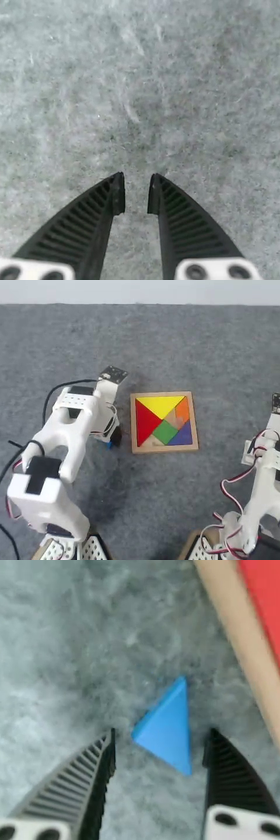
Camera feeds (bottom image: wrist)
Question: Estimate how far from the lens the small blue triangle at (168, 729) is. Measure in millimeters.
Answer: 114 mm

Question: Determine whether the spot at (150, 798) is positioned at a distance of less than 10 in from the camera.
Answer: yes

